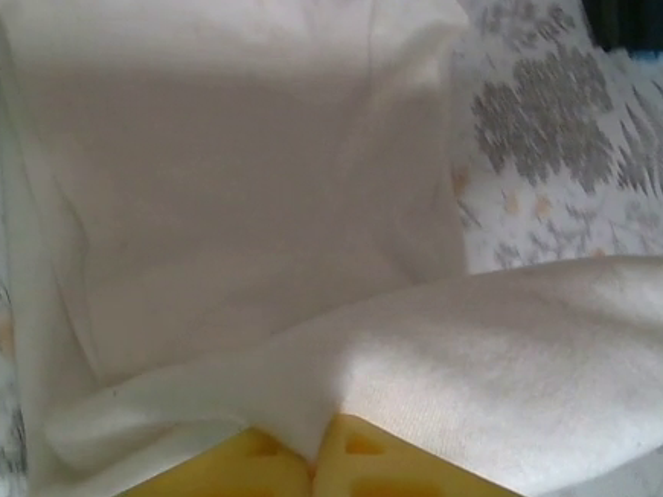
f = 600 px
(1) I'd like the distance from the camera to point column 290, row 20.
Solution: Along the camera's viewing axis, point column 290, row 20 is 0.279m out.
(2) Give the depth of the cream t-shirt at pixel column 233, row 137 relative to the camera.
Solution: The scene depth at the cream t-shirt at pixel column 233, row 137 is 0.260m.
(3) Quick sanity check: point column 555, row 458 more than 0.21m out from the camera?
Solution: Nope
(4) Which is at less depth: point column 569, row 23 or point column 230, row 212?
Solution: Comparing point column 569, row 23 with point column 230, row 212, the nearer to the camera is point column 230, row 212.
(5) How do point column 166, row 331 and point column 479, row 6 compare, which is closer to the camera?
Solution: Of point column 479, row 6 and point column 166, row 331, the one nearer the lens is point column 166, row 331.
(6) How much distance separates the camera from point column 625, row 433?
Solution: In this image, the depth of point column 625, row 433 is roughly 0.151m.
